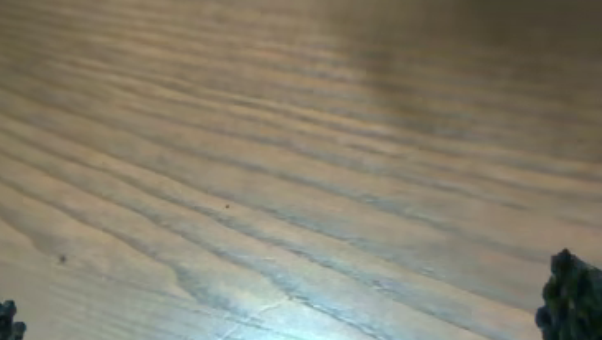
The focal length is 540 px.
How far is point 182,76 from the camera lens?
0.246 meters

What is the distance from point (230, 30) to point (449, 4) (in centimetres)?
9.6

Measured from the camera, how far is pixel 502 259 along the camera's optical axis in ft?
0.693

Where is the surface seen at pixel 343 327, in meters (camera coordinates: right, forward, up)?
(0.017, 0.224, -0.063)

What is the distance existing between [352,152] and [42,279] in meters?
0.166

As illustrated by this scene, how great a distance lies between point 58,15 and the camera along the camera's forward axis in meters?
0.264

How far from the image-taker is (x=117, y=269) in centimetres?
25.0

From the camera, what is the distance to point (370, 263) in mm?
223

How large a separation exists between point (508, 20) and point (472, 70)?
24 mm

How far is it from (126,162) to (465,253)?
0.510ft

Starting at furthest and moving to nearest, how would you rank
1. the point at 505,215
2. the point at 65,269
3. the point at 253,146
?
the point at 65,269 > the point at 253,146 > the point at 505,215

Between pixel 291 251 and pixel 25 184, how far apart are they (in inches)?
5.67

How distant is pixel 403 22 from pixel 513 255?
0.101 m

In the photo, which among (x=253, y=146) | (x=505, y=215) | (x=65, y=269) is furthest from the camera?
(x=65, y=269)

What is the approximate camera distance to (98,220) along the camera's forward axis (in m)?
0.254

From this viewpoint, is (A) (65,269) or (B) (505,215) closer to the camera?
(B) (505,215)

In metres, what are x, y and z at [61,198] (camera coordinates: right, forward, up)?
(-0.120, 0.259, -0.015)

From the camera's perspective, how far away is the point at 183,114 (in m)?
0.245

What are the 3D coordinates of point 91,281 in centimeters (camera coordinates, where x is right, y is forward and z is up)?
(-10.1, 25.3, -5.3)

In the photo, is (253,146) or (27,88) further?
(27,88)

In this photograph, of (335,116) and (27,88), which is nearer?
(335,116)

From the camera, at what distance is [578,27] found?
0.207 meters

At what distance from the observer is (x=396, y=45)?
223 mm
